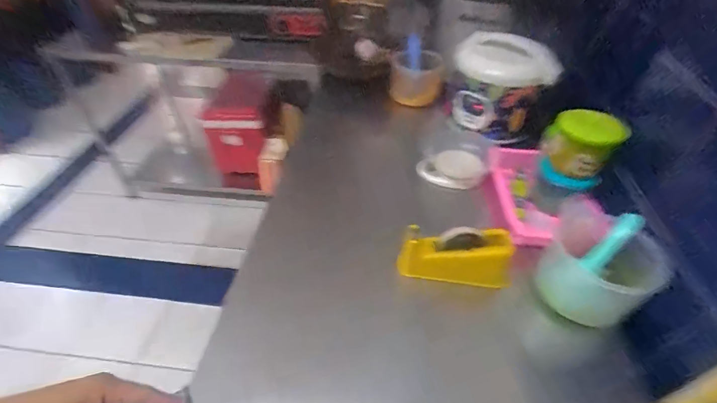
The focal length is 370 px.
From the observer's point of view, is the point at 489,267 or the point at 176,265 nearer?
the point at 489,267

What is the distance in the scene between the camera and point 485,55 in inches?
40.22

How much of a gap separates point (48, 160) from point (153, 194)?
750 mm

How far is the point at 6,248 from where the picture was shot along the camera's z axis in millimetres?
1815

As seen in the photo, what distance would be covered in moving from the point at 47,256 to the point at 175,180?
2.263 ft

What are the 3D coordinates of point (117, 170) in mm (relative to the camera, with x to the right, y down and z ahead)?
(-1412, -181, 2143)

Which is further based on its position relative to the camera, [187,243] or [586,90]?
[187,243]

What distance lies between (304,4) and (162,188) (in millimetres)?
1279

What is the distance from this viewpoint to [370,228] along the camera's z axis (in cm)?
124.3

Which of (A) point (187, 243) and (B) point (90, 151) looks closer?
(A) point (187, 243)

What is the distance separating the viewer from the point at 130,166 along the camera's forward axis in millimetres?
2139

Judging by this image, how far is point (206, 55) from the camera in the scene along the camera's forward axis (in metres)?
1.665

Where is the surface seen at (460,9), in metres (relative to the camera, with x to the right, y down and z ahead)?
(0.320, -0.601, 1.141)

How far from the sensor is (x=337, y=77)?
1544 millimetres

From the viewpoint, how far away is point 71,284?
172.0 centimetres

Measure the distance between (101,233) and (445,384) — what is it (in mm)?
1905

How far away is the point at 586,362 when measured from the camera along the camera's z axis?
69.9 cm

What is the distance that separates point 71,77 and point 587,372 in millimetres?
2716

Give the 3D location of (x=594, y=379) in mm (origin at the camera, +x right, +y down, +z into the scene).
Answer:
(445, 336, 688)

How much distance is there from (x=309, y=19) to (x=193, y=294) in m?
1.349

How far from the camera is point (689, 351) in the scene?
612 millimetres

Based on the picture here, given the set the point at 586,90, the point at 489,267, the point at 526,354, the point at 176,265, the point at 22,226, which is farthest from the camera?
the point at 22,226

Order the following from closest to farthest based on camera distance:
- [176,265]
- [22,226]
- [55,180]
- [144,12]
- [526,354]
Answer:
[526,354] → [144,12] → [176,265] → [22,226] → [55,180]
